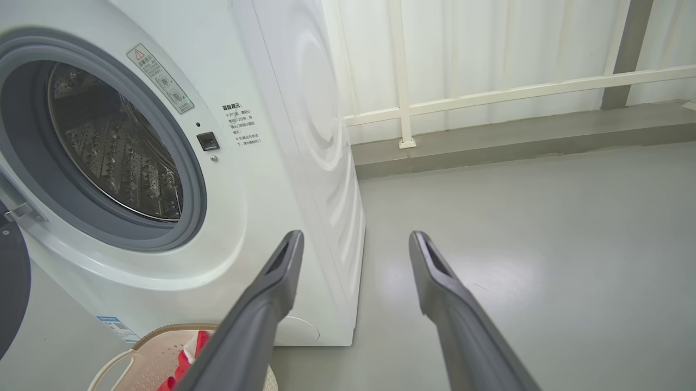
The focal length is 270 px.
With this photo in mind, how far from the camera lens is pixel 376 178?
1239 millimetres

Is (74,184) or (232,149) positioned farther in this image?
(74,184)

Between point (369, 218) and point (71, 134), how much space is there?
2.655ft

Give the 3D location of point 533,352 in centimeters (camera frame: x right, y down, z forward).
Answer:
(36.0, 25.9, 50.3)

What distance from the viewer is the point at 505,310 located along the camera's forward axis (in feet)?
1.924

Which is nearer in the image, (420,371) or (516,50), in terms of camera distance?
(420,371)

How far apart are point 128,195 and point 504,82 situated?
1.401 metres

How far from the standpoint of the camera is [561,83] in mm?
1061

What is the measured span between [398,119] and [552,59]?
655mm

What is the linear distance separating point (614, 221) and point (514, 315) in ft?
1.524

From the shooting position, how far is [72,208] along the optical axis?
18.22 inches

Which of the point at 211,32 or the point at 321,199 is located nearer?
the point at 211,32

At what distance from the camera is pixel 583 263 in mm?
638

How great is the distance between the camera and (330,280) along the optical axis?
0.462 meters

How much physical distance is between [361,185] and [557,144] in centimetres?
80.8

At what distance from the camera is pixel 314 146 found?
44.2cm

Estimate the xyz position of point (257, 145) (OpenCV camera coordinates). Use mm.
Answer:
(-108, -87, 320)

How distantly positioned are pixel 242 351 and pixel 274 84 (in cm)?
32.4

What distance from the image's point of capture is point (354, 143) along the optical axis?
54.80 inches

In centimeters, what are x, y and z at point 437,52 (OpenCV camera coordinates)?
(37.9, -69.7, 110.3)

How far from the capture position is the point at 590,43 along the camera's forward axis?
0.990 metres

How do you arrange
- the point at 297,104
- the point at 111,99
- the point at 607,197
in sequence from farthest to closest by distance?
the point at 607,197
the point at 111,99
the point at 297,104

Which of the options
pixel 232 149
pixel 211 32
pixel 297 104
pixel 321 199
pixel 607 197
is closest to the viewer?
pixel 211 32
